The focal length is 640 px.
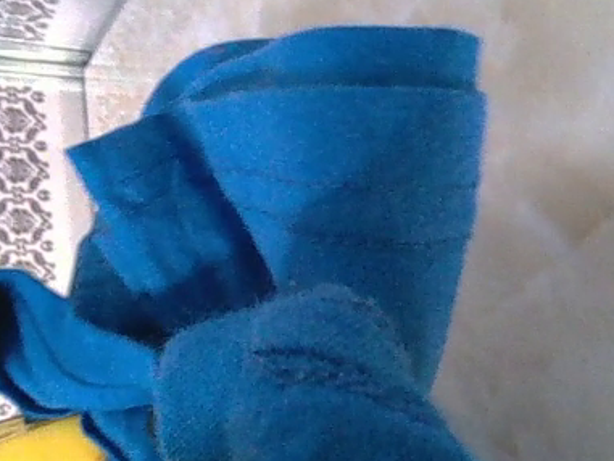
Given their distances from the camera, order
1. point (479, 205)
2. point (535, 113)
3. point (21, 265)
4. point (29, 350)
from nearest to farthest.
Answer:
point (29, 350) < point (535, 113) < point (479, 205) < point (21, 265)

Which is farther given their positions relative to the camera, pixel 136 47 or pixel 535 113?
pixel 136 47

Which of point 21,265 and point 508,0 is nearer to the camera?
point 508,0

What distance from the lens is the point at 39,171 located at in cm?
75.7

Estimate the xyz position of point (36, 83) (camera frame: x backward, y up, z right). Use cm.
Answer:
(-76.6, 17.4, -32.0)

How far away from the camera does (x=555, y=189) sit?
19.1 cm

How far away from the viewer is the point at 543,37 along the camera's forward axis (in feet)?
0.63

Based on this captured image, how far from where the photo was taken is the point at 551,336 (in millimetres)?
194

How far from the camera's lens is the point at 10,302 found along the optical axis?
0.583ft

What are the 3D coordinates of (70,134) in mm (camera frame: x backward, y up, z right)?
(-779, 115, -285)

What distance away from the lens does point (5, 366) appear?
0.602 ft

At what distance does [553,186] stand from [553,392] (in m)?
0.06

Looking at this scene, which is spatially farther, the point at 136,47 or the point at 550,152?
the point at 136,47

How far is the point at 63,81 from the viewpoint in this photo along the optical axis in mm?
773

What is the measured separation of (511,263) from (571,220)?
0.03m

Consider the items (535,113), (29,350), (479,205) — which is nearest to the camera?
(29,350)

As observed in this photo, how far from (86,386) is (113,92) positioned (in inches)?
19.54

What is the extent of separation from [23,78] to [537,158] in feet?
2.30

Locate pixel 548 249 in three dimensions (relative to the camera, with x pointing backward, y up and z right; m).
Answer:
(-0.194, -0.006, 0.075)

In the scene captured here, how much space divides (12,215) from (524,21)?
0.67 meters

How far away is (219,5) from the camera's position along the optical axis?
40.0cm

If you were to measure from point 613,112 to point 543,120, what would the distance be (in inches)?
0.92

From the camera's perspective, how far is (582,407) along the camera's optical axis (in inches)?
7.26
